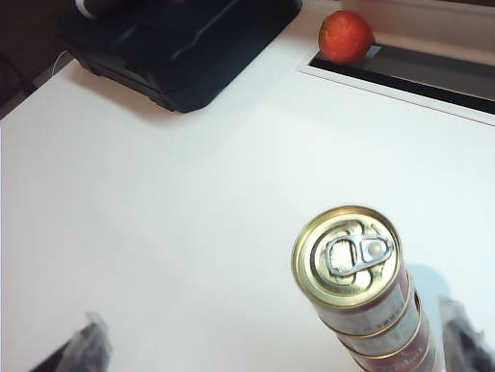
30 mm wide hole, the orange-red fruit pass or not
Answer in JSON.
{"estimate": false}
Which is more close to camera, the orange-red fruit or the dark case? Answer in JSON.
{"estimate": "orange-red fruit"}
